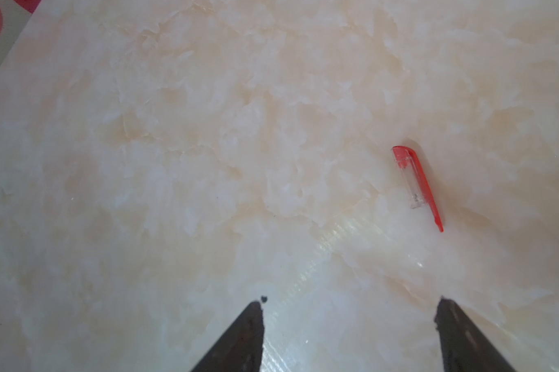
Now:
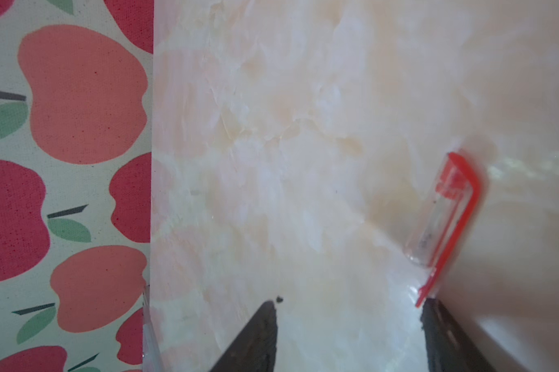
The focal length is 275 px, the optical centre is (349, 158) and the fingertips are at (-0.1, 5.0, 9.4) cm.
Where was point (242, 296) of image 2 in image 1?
[89, 274]
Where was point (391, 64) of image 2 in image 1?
[269, 139]
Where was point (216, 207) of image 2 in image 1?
[83, 189]
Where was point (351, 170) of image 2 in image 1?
[231, 186]
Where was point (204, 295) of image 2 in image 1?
[21, 278]
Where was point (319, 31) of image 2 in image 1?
[234, 101]
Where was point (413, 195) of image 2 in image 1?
[262, 207]
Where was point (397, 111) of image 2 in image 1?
[266, 163]
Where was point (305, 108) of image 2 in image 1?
[210, 140]
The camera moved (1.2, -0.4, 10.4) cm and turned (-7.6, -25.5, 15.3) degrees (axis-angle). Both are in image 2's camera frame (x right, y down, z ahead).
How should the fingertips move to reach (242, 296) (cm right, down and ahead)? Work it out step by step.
Match in image 1: (89, 274)
Lens distortion: small
Without the rotation = (89, 274) rotated by (7.6, 25.5, -15.3) degrees = (289, 247)
Disparity in y = 247 - 296 = -49 px
Pixels from centre = 247 - 158 = 89 px
Depth = (focal length * move down - pixels from centre * move ahead) / disparity = (275 * (-0.4) - 89 * 10.4) / (-49) = (-110 - 925.6) / (-49) = -1035.6 / (-49) = 21.1 cm
Right of the camera ≈ -8.3 cm
Down from the camera ≈ 10.0 cm
Offset = (right, down, depth) - fingertips = (-8.3, 10.0, 21.1) - (-0.1, 5.0, 9.4) = (-8.2, 5.0, 11.7) cm
Between the fingers? no
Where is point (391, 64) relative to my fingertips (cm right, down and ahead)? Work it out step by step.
Match in image 1: (269, 139)
Lens distortion: small, but non-square pixels can throw off triangulation
Estimated depth ≈ 10.4 cm
Right of the camera ≈ 1.6 cm
Down from the camera ≈ -3.3 cm
Offset = (right, down, depth) - fingertips = (1.6, -3.3, 10.4) - (-0.1, 5.0, 9.4) = (1.7, -8.3, 1.0) cm
Between the fingers? no
